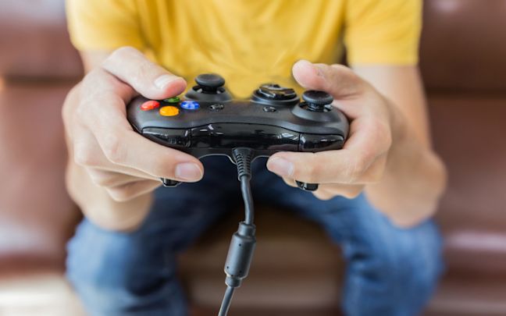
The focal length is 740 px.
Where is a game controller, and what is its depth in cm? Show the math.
Position in the image: (240, 122)
Edge pixels: (127, 117), (347, 125)
Size in pixels = sqrt((347 - 127)^2 + (125 - 117)^2) = 220 px
True size: about 15.4 cm
Depth = focal length * true size / size in pixels = 740 * 15.4 / 220 = 51.8 cm
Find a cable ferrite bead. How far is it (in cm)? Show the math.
Position in the image: (240, 254)
Edge pixels: (232, 286), (247, 224)
Size in pixels = sqrt((247 - 232)^2 + (286 - 224)^2) = 64 px
True size: about 4.1 cm
Depth = focal length * true size / size in pixels = 740 * 4.1 / 64 = 47.4 cm
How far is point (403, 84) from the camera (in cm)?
74.2
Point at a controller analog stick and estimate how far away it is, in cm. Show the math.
Position in the image: (317, 100)
Edge pixels: (302, 97), (330, 103)
Size in pixels = sqrt((330 - 302)^2 + (103 - 97)^2) = 29 px
True size: about 2.1 cm
Depth = focal length * true size / size in pixels = 740 * 2.1 / 29 = 53.6 cm
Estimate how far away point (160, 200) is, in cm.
72.2
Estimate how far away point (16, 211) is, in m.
0.746
